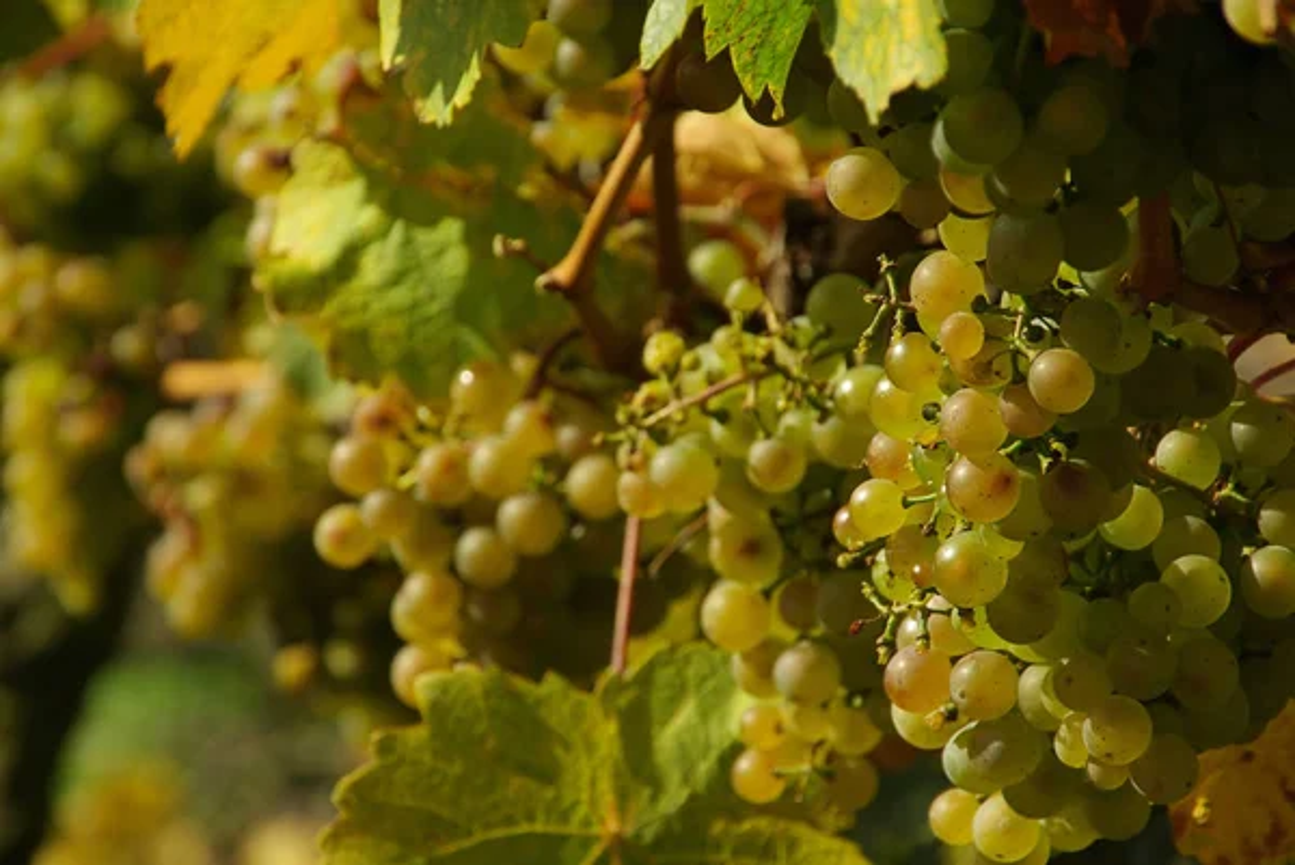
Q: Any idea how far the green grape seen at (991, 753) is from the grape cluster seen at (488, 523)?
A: 16.1 cm
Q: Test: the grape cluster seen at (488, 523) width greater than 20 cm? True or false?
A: false
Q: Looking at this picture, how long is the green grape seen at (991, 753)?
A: 1.7 cm
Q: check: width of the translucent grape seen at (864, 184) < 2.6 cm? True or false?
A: true
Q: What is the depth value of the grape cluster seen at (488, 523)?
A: 55.8 cm
